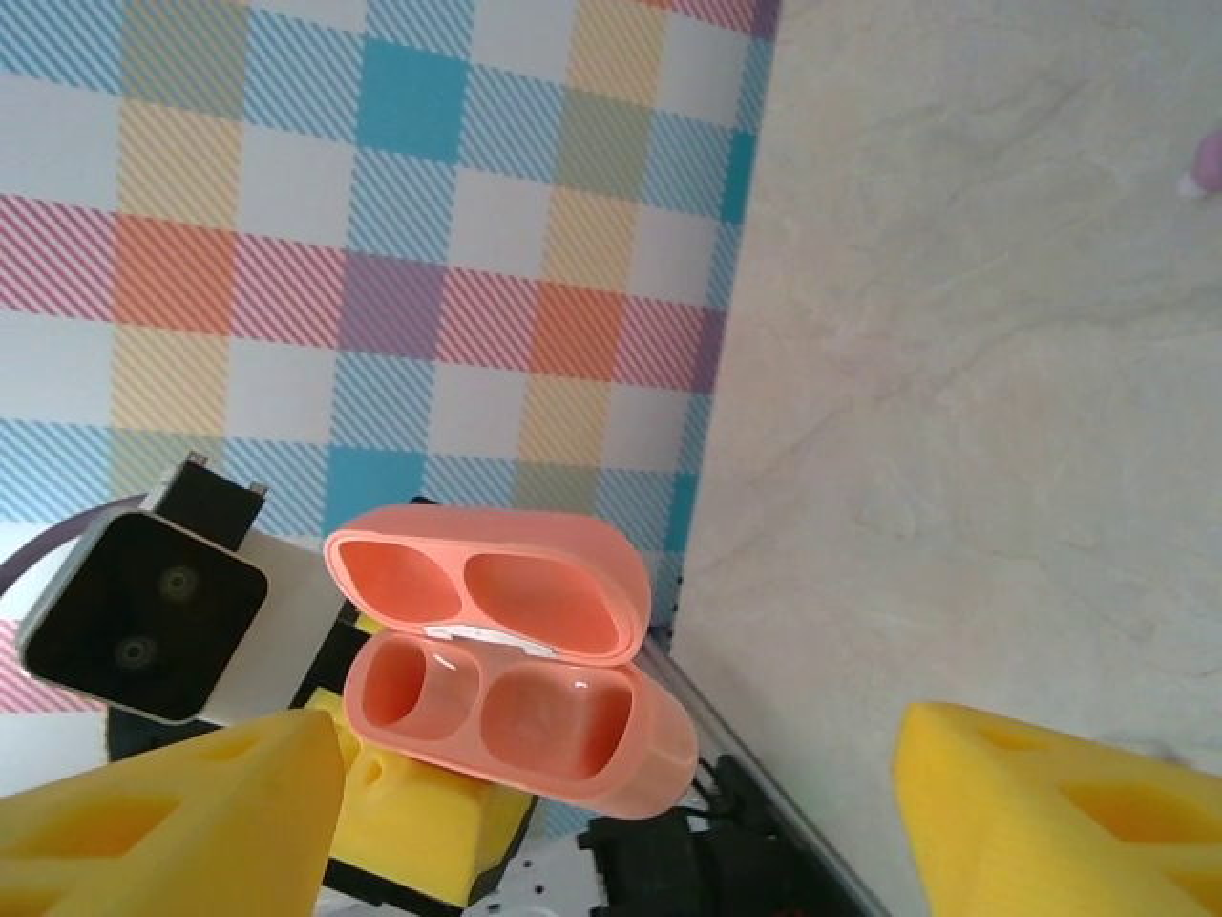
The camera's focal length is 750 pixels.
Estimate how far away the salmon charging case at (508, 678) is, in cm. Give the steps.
Physical span ≈ 3.9 cm
Edge pixels: (503, 782), (518, 511)
Apparent span = √((518 − 503)² + (782 − 511)²) = 271 px
Distance = focal length × physical span ÷ apparent span = 750 × 3.9 ÷ 271 = 10.8 cm
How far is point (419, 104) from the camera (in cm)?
64.4
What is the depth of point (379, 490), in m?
0.70
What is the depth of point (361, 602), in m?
0.13
